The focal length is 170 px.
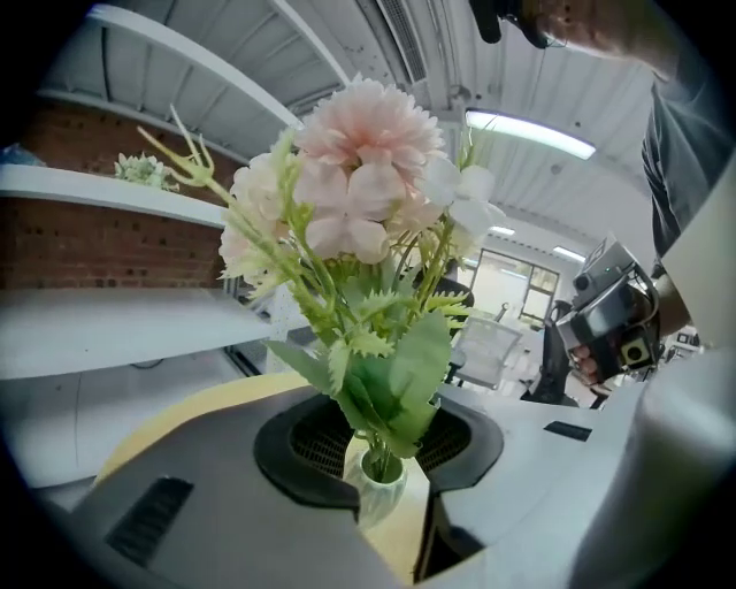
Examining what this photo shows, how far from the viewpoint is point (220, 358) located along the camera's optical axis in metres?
0.886

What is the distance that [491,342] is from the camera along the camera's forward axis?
1.130 meters

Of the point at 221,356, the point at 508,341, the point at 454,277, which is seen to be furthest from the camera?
the point at 508,341

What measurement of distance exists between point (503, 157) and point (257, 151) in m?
2.677

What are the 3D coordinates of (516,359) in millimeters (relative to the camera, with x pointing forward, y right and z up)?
(2463, 2630, -1172)

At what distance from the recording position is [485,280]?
4666 mm

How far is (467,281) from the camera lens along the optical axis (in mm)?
4898

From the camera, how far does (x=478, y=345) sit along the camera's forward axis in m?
1.175

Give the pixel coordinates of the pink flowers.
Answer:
(361, 173)

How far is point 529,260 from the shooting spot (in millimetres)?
3942

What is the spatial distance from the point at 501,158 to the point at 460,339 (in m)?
2.382

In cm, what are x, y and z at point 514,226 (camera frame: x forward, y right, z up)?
(276.9, 290.1, 137.4)

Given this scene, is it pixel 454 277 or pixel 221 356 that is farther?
pixel 221 356

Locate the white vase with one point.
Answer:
(378, 491)

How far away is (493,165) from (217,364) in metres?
3.599

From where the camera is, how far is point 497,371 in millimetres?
1111

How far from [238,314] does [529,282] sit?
6.339m

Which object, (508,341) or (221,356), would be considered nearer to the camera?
(221,356)

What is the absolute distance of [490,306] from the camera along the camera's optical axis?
15.186 feet
